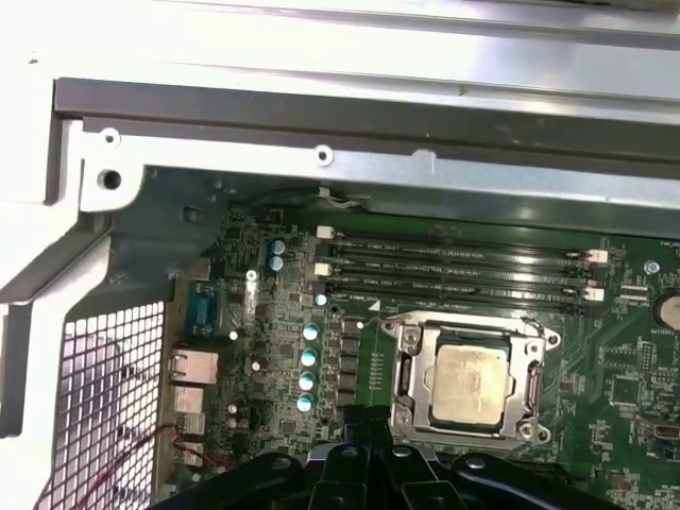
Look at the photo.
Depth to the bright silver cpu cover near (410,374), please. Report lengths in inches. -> 9.4 inches.
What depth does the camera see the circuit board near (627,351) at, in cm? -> 24.0 centimeters.
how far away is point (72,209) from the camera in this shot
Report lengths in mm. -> 100 millimeters.
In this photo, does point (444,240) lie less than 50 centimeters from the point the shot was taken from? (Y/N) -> Y.
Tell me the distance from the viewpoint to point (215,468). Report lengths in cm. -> 23.9 centimeters.
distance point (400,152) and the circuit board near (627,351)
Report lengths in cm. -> 22.4 centimeters.
